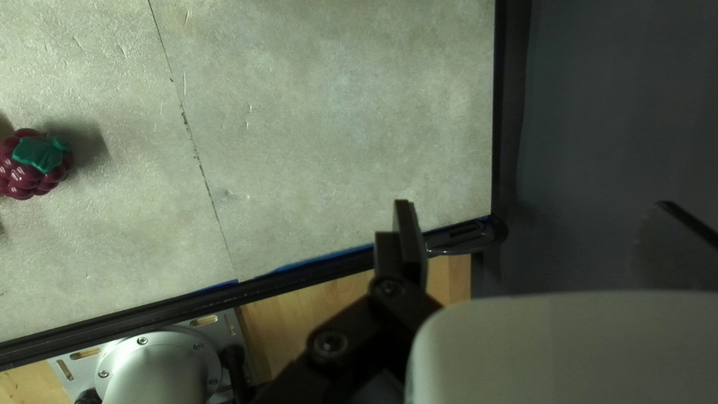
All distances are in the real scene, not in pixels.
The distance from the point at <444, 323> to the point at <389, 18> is 35 cm.
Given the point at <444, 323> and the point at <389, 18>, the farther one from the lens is the point at <389, 18>.
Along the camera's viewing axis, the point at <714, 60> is 29 cm out.
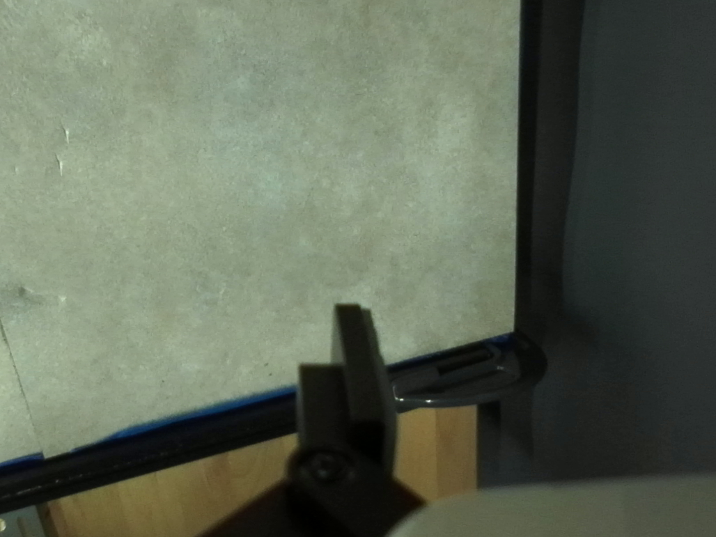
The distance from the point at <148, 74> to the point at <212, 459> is 24 cm.
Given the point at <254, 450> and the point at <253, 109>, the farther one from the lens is the point at <254, 450>.
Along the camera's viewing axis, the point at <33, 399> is 39 cm out.
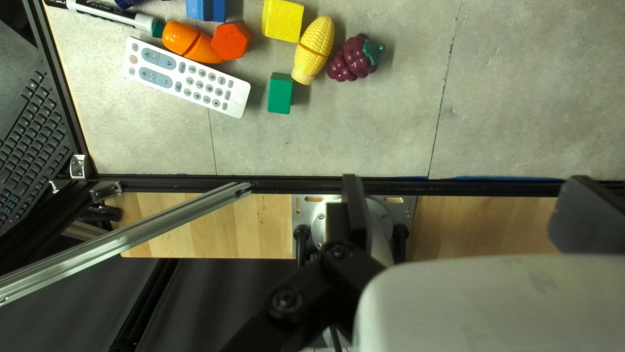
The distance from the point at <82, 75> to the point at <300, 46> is 28 cm.
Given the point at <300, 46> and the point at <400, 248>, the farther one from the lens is the point at <400, 248>.
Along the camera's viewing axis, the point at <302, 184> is 51 cm out.
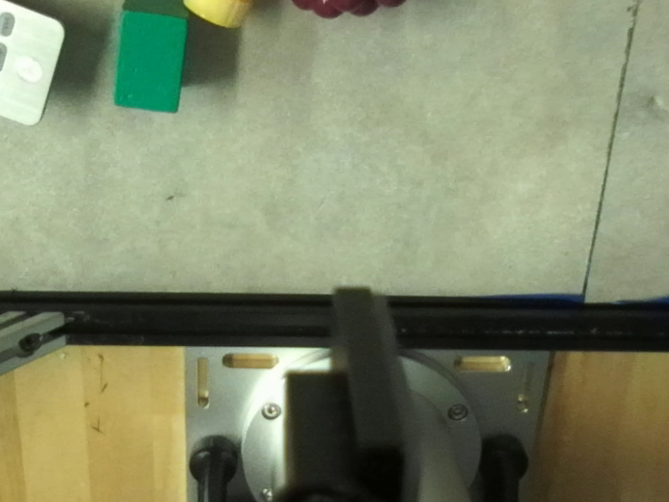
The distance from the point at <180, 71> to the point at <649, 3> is 20 cm.
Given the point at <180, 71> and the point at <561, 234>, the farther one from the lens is the point at <561, 234>.
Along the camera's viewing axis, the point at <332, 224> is 50 cm out.
